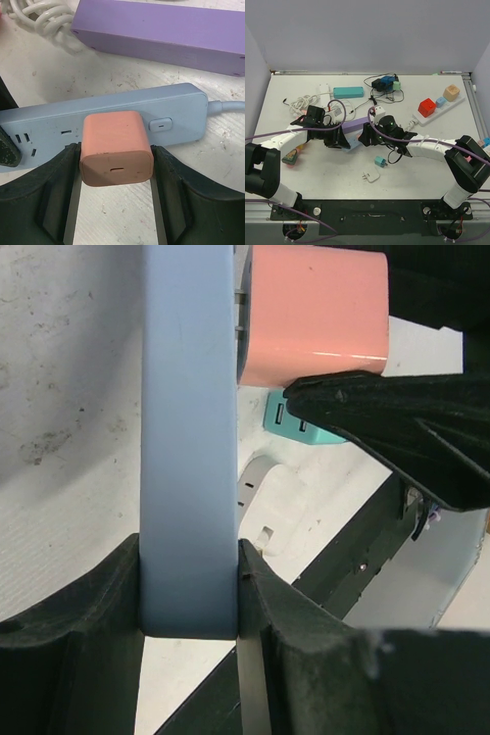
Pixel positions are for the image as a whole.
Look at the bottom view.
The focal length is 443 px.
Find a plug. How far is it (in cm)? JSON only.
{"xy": [312, 311], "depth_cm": 12.7}
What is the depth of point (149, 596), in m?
0.118
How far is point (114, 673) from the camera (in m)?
0.099
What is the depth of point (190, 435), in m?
0.120
